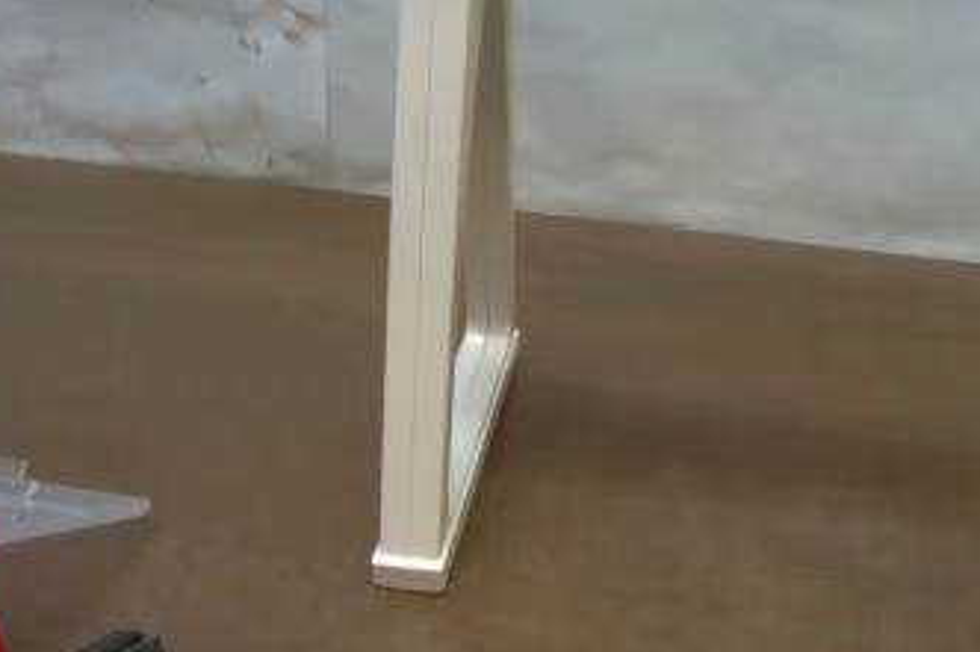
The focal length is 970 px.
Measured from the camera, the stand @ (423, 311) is 0.31 metres away.
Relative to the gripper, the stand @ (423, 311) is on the left.
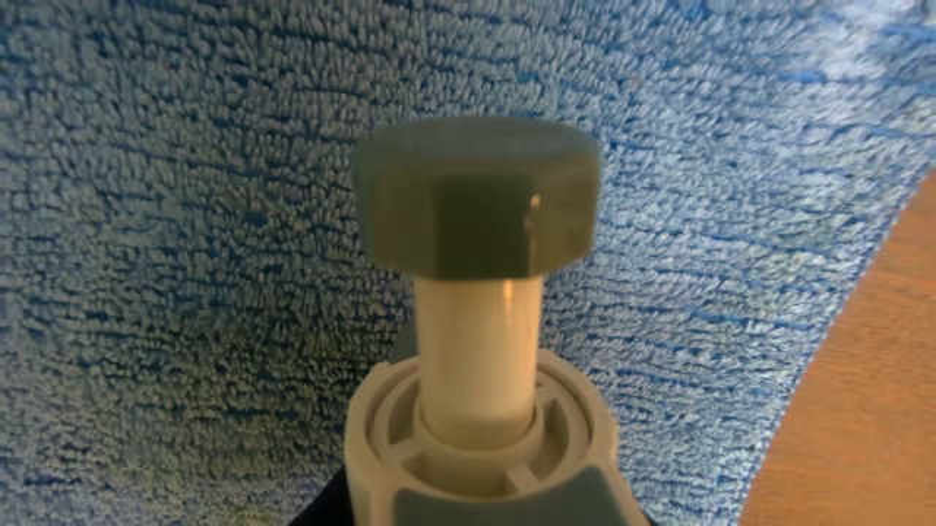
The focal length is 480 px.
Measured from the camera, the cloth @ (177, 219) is 0.07 metres away.
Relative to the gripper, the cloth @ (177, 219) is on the left.
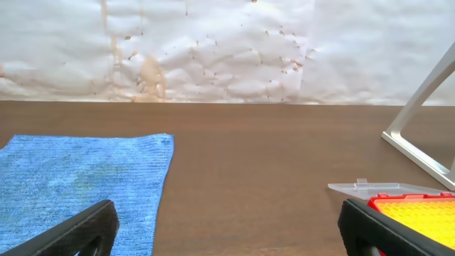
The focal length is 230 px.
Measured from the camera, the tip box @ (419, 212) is 0.25 metres away.
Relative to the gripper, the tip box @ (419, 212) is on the right.
